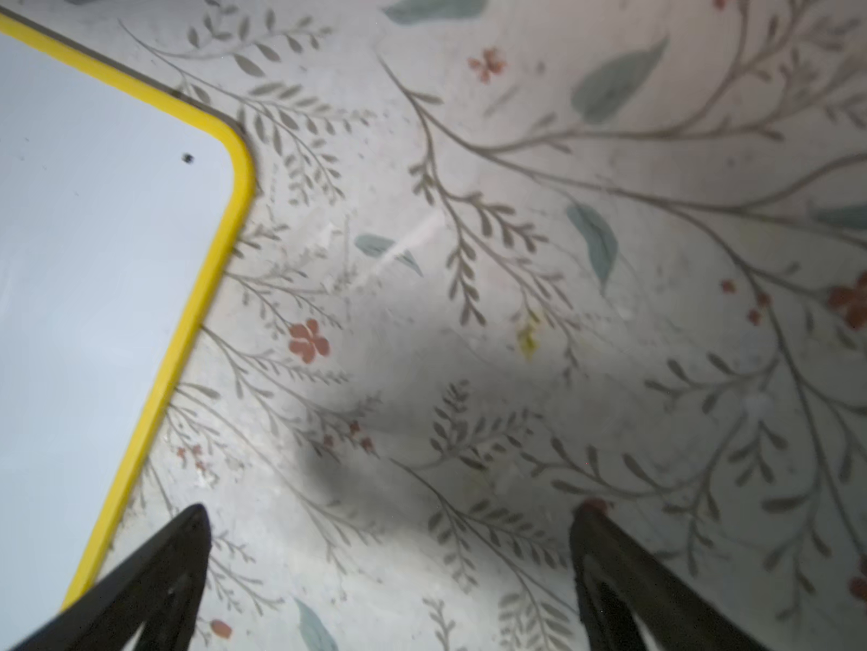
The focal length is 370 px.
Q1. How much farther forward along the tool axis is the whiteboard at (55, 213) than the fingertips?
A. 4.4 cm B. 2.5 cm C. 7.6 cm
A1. C

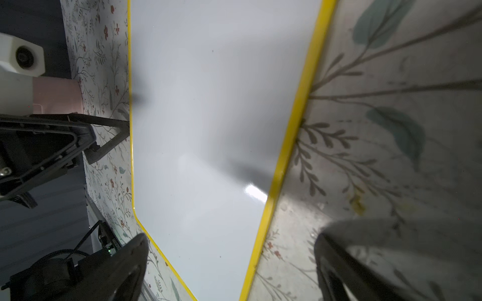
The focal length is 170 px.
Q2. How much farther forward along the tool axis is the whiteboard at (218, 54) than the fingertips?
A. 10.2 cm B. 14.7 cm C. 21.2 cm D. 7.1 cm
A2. D

